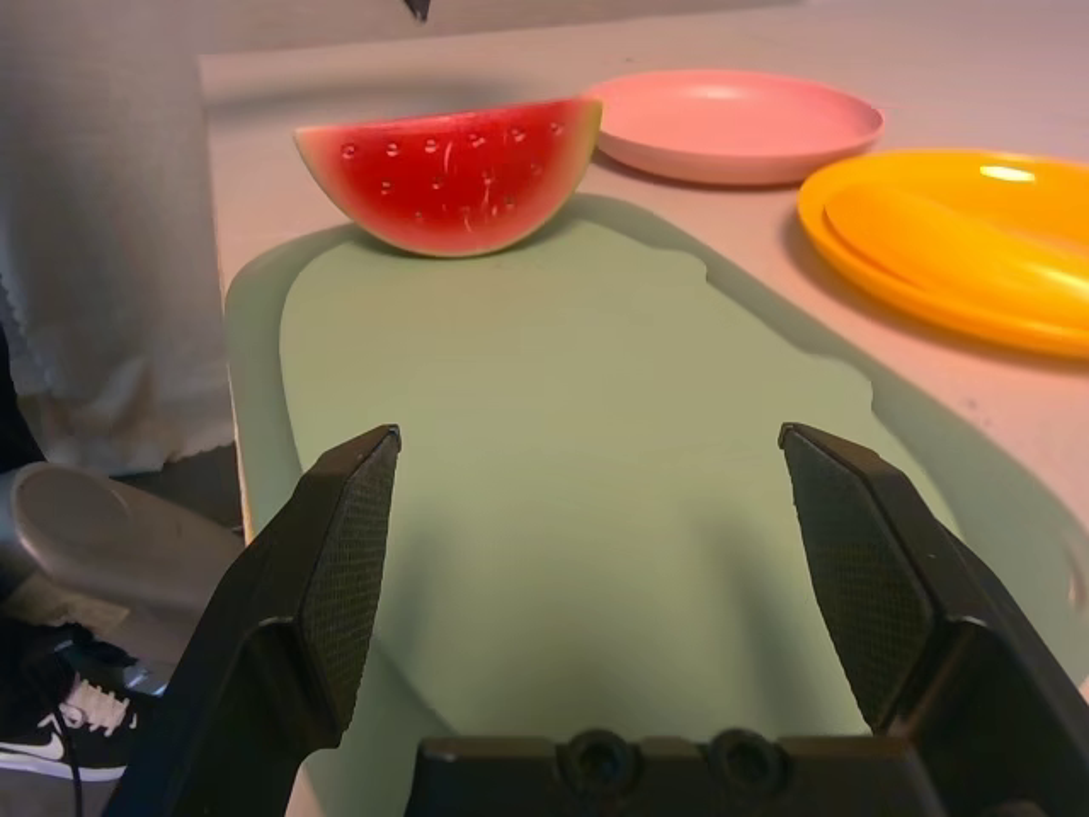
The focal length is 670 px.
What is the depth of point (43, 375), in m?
0.901
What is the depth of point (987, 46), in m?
0.586
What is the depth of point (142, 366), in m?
0.974
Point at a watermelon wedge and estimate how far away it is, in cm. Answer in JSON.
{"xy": [451, 186], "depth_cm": 29.0}
